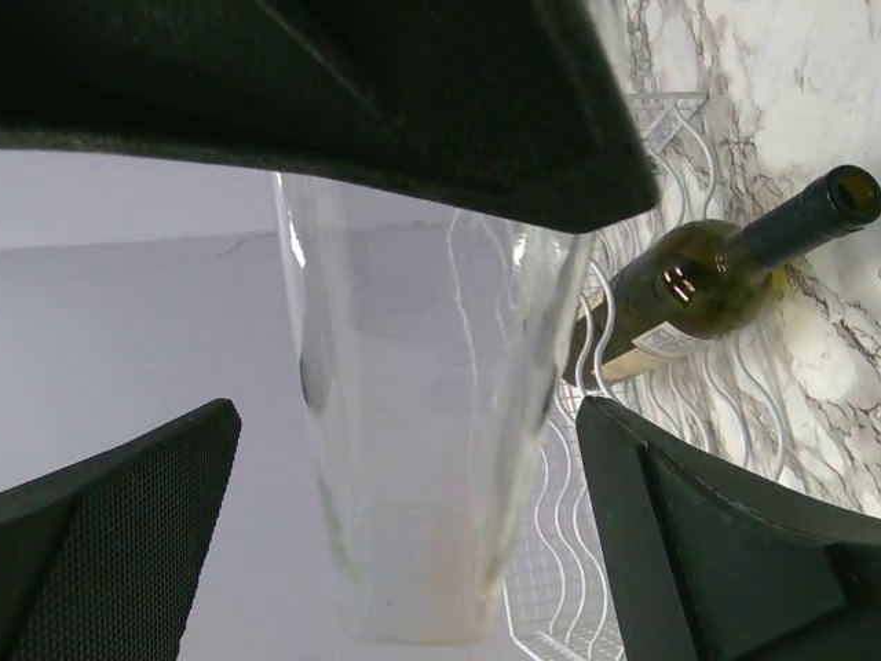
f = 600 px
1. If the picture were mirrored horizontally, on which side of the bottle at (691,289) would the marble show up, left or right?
left
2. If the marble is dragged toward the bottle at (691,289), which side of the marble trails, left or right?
right
